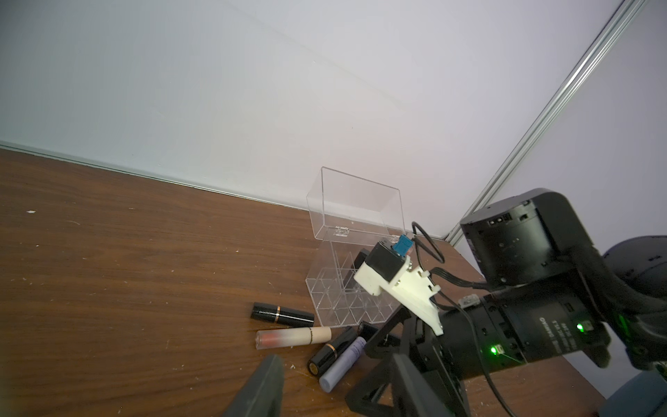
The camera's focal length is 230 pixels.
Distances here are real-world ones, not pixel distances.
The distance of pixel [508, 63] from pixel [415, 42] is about 27 centimetres.
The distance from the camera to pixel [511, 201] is 19 centimetres.
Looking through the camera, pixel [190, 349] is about 24 centimetres away.
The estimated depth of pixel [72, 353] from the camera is 20 centimetres.
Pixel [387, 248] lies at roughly 23 centimetres from the camera.
